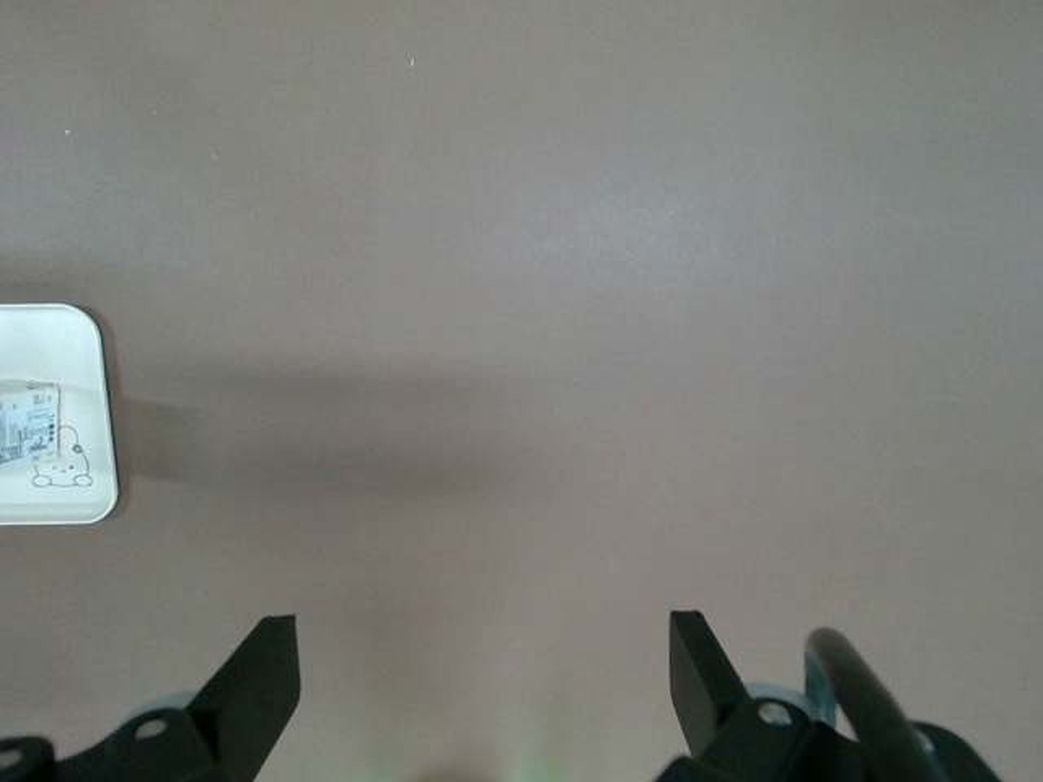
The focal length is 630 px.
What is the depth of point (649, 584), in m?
0.656
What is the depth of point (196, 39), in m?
0.566
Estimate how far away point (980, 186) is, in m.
0.591
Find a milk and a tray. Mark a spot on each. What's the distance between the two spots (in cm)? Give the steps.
Milk: pixel (30, 437), depth ≈ 62.0 cm
Tray: pixel (90, 409), depth ≈ 61.6 cm
Difference in the image plane ≈ 6.9 cm
Depth difference = 62.0 − 61.6 = 0.4 cm
Straight-line distance = √(difference in the image plane² + depth difference²) = √(6.9² + 0.4²) = 6.9 cm
